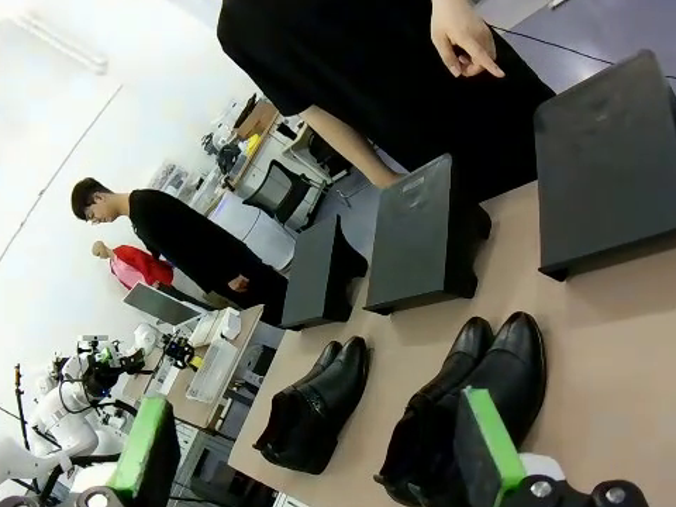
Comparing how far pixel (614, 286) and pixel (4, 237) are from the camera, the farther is pixel (4, 237).
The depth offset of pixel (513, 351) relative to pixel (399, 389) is -21.7 cm.
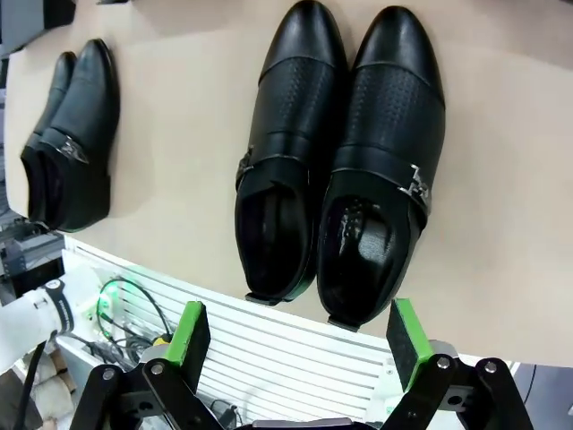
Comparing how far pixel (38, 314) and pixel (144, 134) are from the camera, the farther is pixel (38, 314).
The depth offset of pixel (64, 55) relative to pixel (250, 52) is 5.8 cm.
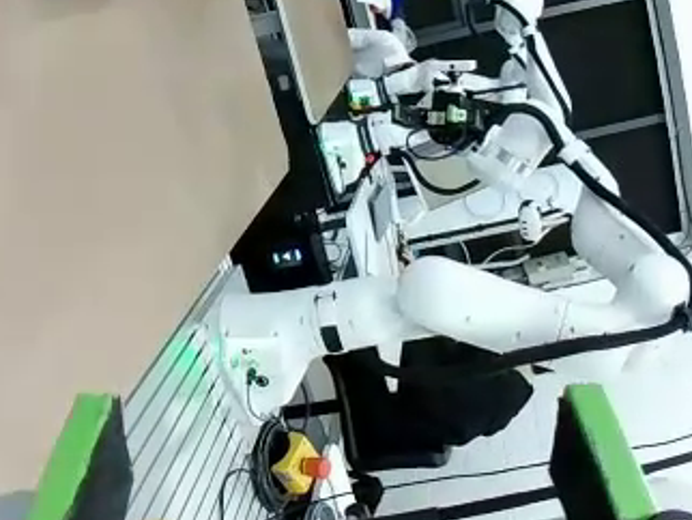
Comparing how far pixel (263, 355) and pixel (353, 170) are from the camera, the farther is pixel (353, 170).
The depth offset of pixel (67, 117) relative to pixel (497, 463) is -253.5 cm.
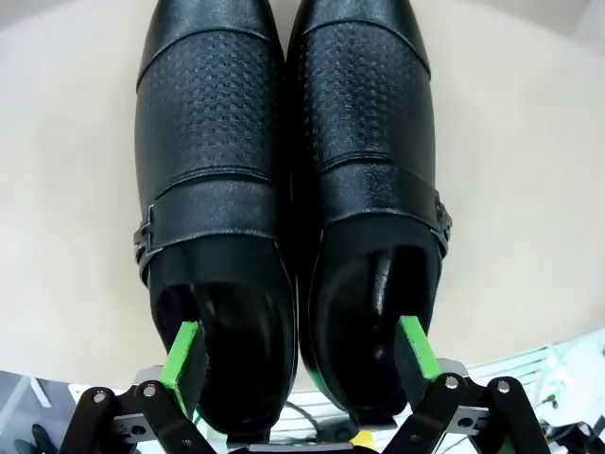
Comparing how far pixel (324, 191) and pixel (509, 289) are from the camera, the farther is pixel (509, 289).
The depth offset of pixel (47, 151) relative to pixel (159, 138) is 4.3 cm.
